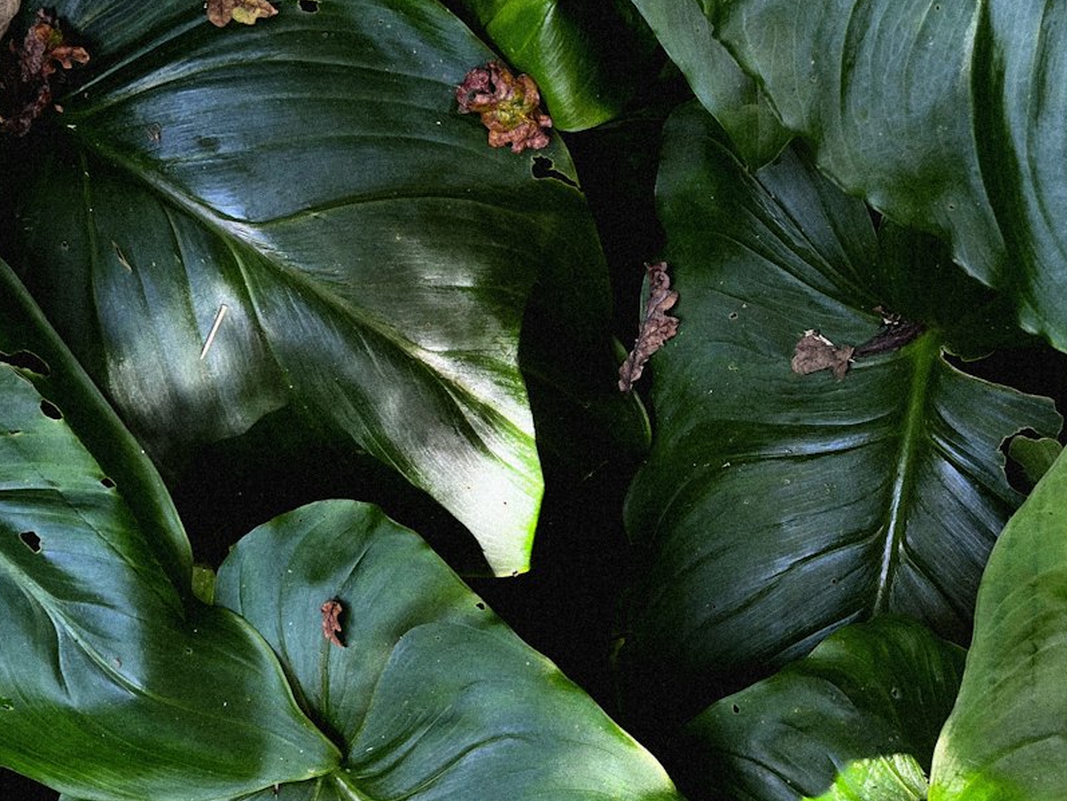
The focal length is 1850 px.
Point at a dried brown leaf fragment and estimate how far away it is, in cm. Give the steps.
Position in the image: (652, 324)
Edge pixels: (629, 390), (664, 260)
Size in pixels = sqrt((664 - 629)**2 + (390 - 260)**2) = 135 px
Physical size ~ 6.2 cm
Distance = focal length * physical size / size in pixels = 1850 * 6.2 / 135 = 85.0 cm
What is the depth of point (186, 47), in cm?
80.1
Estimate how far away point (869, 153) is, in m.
0.650
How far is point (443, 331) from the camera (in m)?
0.795
